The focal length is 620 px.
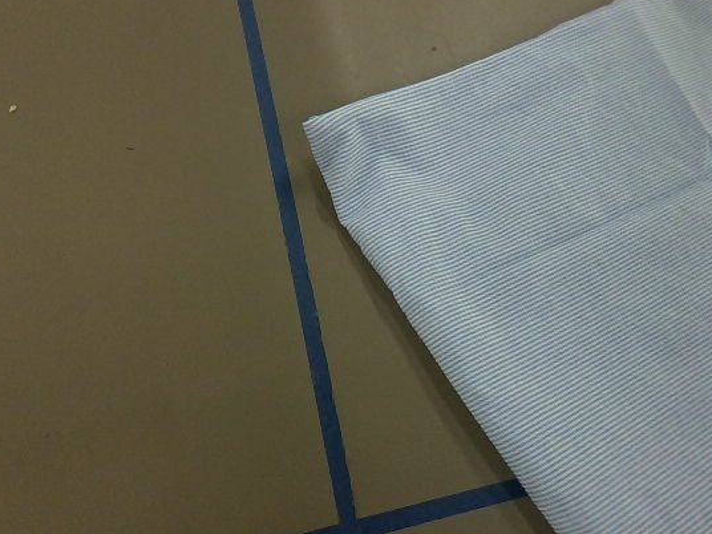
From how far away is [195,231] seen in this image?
362 mm

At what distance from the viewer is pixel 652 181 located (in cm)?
40.0

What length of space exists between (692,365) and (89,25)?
42.8 cm

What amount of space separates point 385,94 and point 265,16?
0.329 ft

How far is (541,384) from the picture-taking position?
347 mm

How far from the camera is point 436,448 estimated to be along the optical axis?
333 mm

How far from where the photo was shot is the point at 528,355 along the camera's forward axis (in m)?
0.352

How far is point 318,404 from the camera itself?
334 millimetres

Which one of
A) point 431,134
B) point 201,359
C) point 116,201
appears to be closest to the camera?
point 201,359

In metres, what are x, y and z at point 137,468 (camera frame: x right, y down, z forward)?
(-0.111, 0.102, 0.317)

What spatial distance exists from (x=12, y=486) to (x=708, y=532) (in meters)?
0.353

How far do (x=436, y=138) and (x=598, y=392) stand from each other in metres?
0.182

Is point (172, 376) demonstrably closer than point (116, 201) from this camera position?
Yes

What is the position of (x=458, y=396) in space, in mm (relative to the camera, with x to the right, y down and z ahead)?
(57, 72, 343)

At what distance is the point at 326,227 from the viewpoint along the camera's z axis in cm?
36.9

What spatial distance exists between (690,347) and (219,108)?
32.0 cm

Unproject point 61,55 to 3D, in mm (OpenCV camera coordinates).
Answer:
(-186, -134, 393)

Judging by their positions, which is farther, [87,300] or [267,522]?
[87,300]

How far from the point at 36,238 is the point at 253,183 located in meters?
0.125

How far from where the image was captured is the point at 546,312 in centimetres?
36.2

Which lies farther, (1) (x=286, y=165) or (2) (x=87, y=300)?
(1) (x=286, y=165)

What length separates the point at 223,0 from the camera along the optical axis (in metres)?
0.418

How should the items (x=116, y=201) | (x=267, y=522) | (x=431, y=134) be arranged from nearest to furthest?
1. (x=267, y=522)
2. (x=116, y=201)
3. (x=431, y=134)
